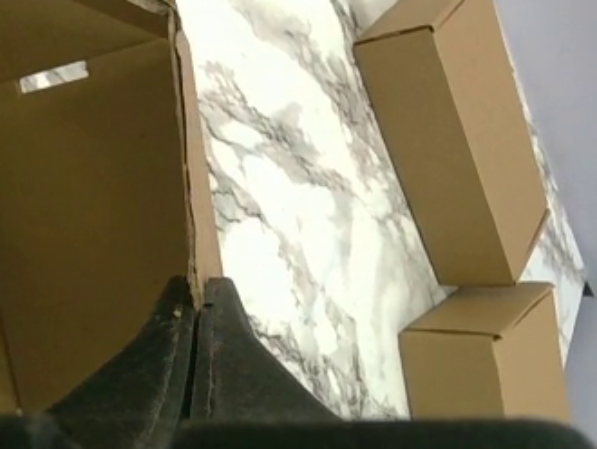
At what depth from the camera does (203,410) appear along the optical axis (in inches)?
3.24

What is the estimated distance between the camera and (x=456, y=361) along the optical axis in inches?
17.00

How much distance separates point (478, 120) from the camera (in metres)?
0.436

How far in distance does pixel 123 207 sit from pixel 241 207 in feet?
0.474

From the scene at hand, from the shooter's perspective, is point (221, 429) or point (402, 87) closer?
point (221, 429)

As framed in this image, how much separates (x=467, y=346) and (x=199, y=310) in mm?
329

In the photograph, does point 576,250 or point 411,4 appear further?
point 576,250

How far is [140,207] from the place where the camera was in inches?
7.54

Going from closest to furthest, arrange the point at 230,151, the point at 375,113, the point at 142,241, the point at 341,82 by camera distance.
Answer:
the point at 142,241 → the point at 230,151 → the point at 341,82 → the point at 375,113

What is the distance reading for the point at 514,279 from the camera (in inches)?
18.41

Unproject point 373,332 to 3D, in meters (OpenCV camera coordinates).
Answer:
(0.043, 0.063, 0.428)

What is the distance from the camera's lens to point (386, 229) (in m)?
0.445

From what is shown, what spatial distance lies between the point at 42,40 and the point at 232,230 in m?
0.154

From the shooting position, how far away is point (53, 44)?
19.3 cm

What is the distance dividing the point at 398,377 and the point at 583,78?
335 millimetres

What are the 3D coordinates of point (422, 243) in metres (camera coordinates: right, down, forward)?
(0.081, 0.012, 0.482)

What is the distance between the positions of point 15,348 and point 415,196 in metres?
0.292

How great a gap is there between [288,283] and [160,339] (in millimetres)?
258

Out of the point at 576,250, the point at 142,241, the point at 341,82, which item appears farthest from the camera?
the point at 576,250

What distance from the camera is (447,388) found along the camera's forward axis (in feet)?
1.438

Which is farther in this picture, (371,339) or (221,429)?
(371,339)

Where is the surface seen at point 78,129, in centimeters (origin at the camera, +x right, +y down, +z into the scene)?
(-6.3, -2.7, 19.7)

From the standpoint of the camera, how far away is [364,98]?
0.433 m
